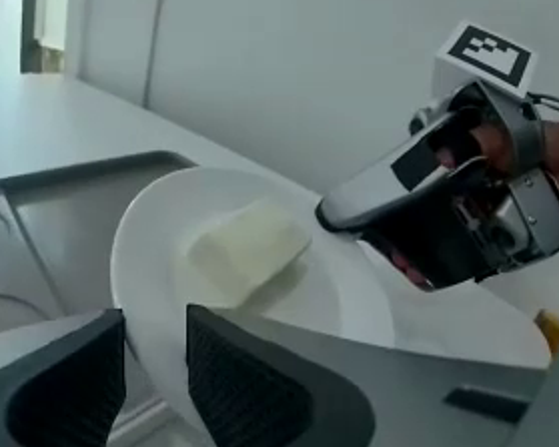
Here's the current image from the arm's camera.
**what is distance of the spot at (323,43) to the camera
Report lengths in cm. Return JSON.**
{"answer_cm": 48.1}

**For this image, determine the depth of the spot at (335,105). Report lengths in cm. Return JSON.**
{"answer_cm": 51.4}

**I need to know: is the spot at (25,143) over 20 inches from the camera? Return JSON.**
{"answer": false}

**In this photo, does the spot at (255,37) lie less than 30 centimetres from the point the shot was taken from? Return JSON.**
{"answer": false}

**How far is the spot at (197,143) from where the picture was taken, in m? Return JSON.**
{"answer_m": 0.478}

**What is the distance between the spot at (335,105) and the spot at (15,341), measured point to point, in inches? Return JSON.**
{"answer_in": 21.0}

